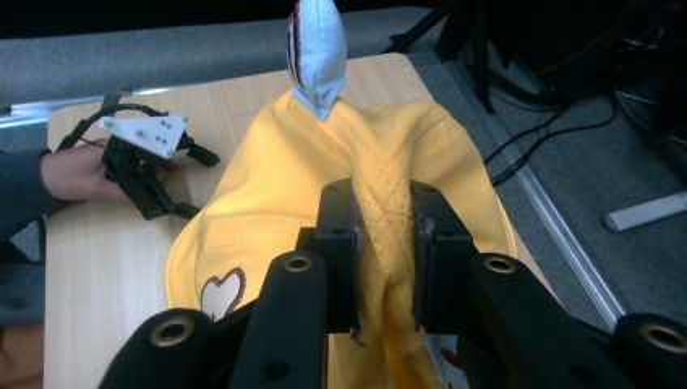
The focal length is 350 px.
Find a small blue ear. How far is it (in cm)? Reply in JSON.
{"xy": [316, 28], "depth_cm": 11.2}
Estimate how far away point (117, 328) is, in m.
0.39
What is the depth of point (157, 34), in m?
1.48
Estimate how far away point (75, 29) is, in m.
1.37
